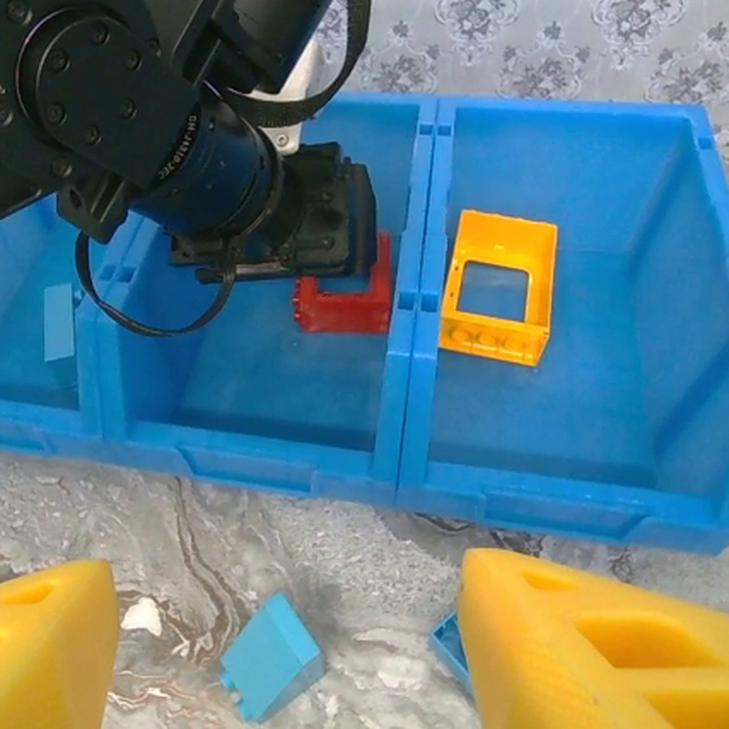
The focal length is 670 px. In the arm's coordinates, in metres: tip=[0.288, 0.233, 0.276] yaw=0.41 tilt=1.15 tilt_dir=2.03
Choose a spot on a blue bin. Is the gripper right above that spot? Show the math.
Blue bin: pixel (244, 454)
Where the gripper would land: below the picture
Offset right in the picture ~ -0.041 m
Offset up in the picture ~ 0.139 m
Picture right, in the arm's axes = (cos(yaw), sin(yaw)) = (cos(0.41), sin(0.41)) = (0.917, 0.399)
Picture up, in the arm's axes = (-sin(yaw), cos(yaw)) = (-0.399, 0.917)
Move = offset right * picture right + offset up * picture up = -0.041 * (0.917, 0.399) + 0.139 * (-0.399, 0.917) = (-0.093, 0.111) m
New position = tip + move = (0.288, 0.233) + (-0.093, 0.111) = (0.195, 0.344) m
Distance to move = sqrt((-0.093)**2 + 0.111**2) = 0.145 m
Lined up (within 0.02 m)? 0.145 >= 0.02, so no
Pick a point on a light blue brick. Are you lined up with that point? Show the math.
Light blue brick: pixel (274, 656)
Where the gripper would land: below the picture
Offset right in the picture ~ -0.029 m
Offset up in the picture ~ 0.049 m
Picture right, in the arm's axes = (cos(yaw), sin(yaw)) = (cos(0.41), sin(0.41)) = (0.917, 0.399)
Picture up, in the arm's axes = (-sin(yaw), cos(yaw)) = (-0.399, 0.917)
Move = offset right * picture right + offset up * picture up = -0.029 * (0.917, 0.399) + 0.049 * (-0.399, 0.917) = (-0.046, 0.033) m
New position = tip + move = (0.288, 0.233) + (-0.046, 0.033) = (0.242, 0.266) m
Distance to move = sqrt((-0.046)**2 + 0.033**2) = 0.057 m
Lined up (within 0.02 m)? 0.057 >= 0.02, so no
